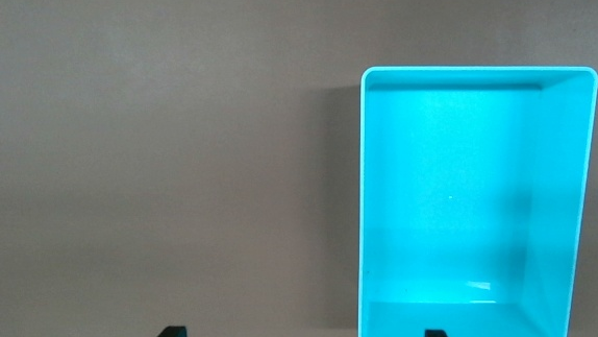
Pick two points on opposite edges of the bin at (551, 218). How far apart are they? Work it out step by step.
Actual span ≈ 23.6 cm
Opposite edges: (360, 207), (582, 210)
Span in the image = √((582 − 360)² + (210 − 207)²) = 222 px
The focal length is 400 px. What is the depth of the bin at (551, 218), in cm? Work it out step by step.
Distance = focal length × actual span ÷ span in the image = 400 × 23.6 ÷ 222 = 42.5 cm
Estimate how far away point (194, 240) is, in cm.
51.8
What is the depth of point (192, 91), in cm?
47.9
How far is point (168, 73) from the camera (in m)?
0.477
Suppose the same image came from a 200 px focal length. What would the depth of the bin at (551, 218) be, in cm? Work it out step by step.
Distance = focal length × actual span ÷ span in the image = 200 × 23.6 ÷ 222 = 21.3 cm
